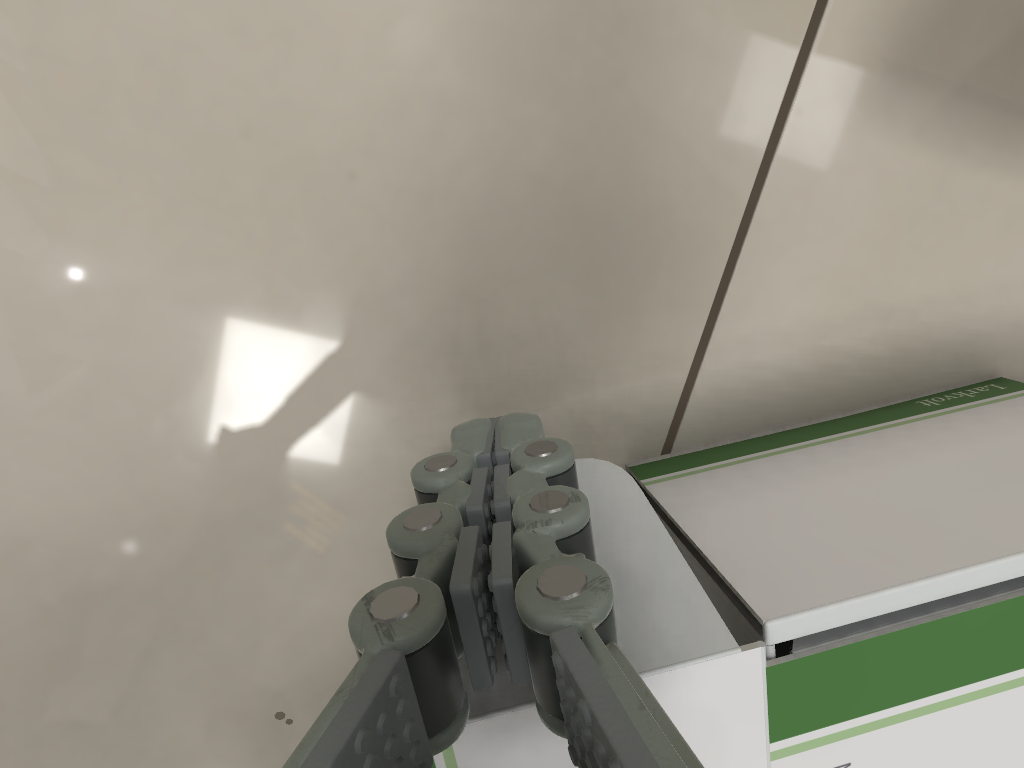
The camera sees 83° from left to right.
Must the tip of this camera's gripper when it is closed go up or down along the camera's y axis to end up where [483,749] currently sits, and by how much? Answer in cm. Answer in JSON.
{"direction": "down", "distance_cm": 5.0}

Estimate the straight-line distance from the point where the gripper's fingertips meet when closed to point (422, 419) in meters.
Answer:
0.051

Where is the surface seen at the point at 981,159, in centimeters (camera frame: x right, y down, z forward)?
(16.1, -7.7, 19.7)

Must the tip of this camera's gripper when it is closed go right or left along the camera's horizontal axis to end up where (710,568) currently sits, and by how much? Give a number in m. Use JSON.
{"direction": "right", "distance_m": 0.055}

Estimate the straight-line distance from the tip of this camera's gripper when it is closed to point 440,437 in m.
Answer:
0.049

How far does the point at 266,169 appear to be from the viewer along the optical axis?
0.533 ft

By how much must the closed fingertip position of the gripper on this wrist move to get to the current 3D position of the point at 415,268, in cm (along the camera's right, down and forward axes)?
(-2.7, -6.0, 2.8)

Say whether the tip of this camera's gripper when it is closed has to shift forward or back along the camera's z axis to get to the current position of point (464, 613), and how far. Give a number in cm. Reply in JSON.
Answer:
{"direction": "back", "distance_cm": 5.4}

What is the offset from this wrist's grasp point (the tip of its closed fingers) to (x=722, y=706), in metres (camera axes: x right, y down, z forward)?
(0.049, 0.045, -0.023)

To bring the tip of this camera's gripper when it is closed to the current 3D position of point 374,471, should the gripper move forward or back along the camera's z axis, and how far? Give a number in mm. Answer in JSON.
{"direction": "forward", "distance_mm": 44}

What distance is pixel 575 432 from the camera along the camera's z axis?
19.9 cm

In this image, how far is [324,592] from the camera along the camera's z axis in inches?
7.87

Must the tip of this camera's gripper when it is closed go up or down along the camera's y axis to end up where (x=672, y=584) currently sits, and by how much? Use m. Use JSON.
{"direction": "down", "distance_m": 0.023}

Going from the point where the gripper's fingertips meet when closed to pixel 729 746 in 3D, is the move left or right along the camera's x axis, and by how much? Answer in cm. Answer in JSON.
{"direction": "right", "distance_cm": 5.1}

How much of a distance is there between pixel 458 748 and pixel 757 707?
0.066m

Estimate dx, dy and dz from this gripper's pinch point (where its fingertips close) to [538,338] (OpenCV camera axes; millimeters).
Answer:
(12, -40, 41)

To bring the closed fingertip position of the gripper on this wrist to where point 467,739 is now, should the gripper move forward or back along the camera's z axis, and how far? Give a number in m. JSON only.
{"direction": "back", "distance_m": 0.031}

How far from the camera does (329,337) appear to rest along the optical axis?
177 mm
